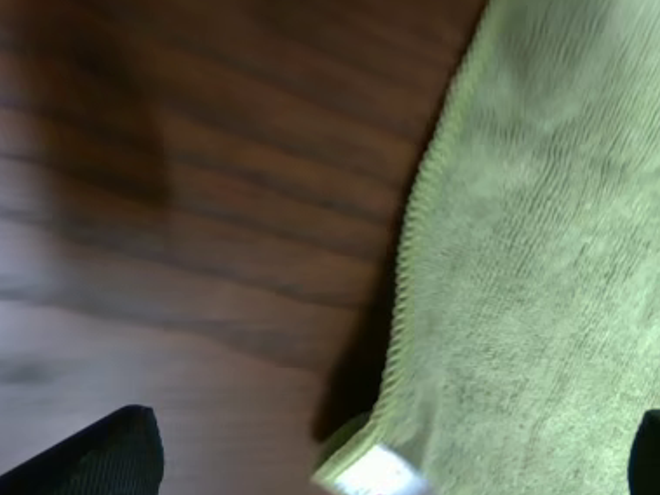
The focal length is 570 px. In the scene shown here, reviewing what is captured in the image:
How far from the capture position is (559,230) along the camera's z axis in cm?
16.5

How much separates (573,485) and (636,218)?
111 millimetres

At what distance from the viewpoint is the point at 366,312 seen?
15.2cm

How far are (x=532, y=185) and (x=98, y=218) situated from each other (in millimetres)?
110

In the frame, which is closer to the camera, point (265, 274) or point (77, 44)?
point (77, 44)

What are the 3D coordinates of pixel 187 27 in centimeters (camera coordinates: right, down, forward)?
(-2.8, -4.3, 11.3)

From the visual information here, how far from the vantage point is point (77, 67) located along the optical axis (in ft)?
0.361

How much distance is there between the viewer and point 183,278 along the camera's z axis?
13.2cm

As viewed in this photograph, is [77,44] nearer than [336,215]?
Yes

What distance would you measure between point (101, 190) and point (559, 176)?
0.119m

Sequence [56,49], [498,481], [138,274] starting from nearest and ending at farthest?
[56,49] < [138,274] < [498,481]

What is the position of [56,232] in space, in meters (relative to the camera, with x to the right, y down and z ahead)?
(-0.055, -0.003, 0.120)

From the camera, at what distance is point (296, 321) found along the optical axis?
5.75 inches

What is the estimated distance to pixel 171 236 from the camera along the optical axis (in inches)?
5.02

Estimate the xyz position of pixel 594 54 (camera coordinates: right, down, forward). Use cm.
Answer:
(7.2, -5.3, 14.6)

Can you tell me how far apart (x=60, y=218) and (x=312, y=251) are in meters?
0.054

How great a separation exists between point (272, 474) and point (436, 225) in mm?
83

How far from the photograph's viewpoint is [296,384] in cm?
15.3

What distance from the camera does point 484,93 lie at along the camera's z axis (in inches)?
5.50

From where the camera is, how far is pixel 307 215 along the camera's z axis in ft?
0.447

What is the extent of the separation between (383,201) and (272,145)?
3.2cm

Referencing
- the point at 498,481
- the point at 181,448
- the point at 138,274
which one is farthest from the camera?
the point at 498,481

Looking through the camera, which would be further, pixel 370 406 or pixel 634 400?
pixel 634 400
